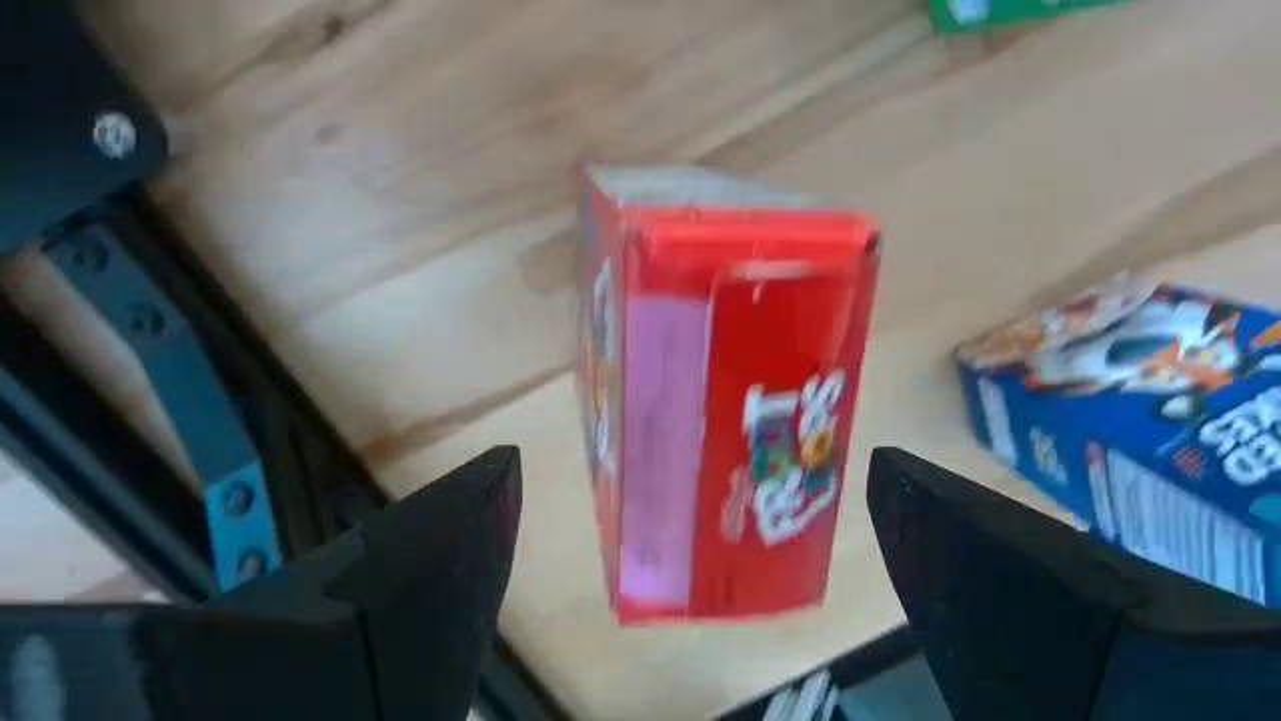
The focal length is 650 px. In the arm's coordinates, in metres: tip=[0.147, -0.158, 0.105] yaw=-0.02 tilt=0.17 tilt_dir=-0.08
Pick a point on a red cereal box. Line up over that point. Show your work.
Red cereal box: at (727, 269)
Where the gripper would land: (705, 480)
Error right in the image: about 0.002 m
Error up in the image: about 0.036 m
Image right, in the arm's axes = (cos(yaw), sin(yaw)) = (cos(-0.02), sin(-0.02)) = (1.000, -0.020)
Image up, in the arm's axes = (-sin(yaw), cos(yaw)) = (0.020, 1.000)
Move = error right * image right + error up * image up = 0.002 * (1.000, -0.020) + 0.036 * (0.020, 1.000) = (0.003, 0.036) m
Target = tip + move = (0.147, -0.158) + (0.003, 0.036) = (0.150, -0.122) m
Length of the move = sqrt(0.003^2 + 0.036^2) = 0.036 m
Already lined up (within 0.02 m)? 0.036 >= 0.02, so no
